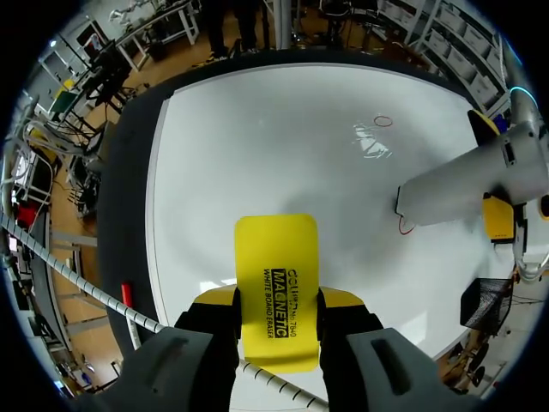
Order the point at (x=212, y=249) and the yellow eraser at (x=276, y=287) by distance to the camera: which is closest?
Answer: the yellow eraser at (x=276, y=287)
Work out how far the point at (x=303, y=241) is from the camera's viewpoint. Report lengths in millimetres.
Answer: 98 millimetres
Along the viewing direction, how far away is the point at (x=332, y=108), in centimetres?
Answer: 23.0 centimetres
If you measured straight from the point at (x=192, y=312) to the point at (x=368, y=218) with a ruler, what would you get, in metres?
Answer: 0.198 metres
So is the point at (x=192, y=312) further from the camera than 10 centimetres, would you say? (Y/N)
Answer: N
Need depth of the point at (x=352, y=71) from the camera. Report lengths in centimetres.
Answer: 25.2 centimetres
